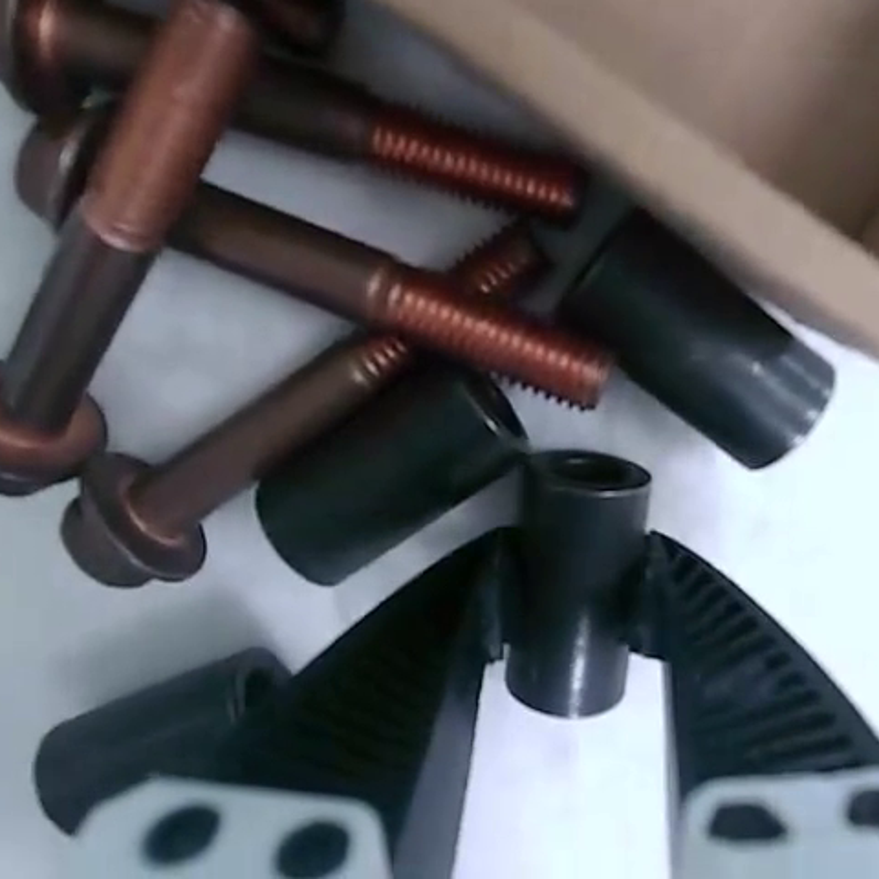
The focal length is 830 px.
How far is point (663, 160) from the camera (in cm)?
7.7
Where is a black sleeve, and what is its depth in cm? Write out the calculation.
Pixel: (574, 607)
Edge pixels: (563, 717), (590, 451)
Span in the image = √((590 - 563)² + (717 - 451)²) = 267 px
Physical span ≈ 3.8 cm
Depth = focal length × physical span / span in the image = 830 × 3.8 / 267 = 11.8 cm
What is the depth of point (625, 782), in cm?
14.0
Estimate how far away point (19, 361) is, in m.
0.101
